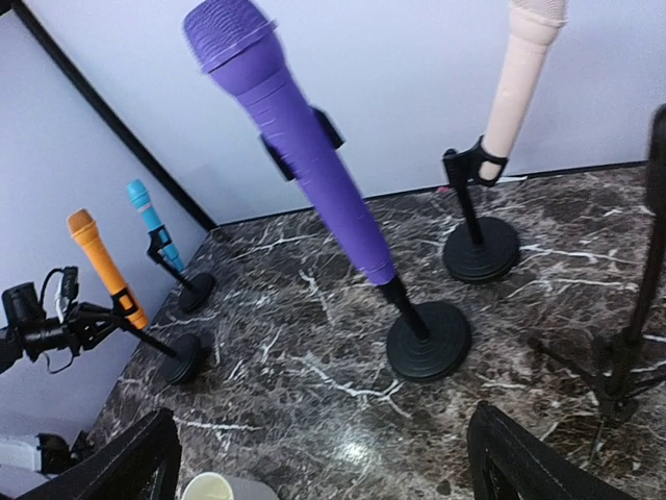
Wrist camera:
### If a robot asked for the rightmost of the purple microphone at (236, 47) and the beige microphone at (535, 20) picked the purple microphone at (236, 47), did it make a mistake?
yes

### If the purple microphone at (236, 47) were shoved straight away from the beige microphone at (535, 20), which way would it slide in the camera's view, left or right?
left

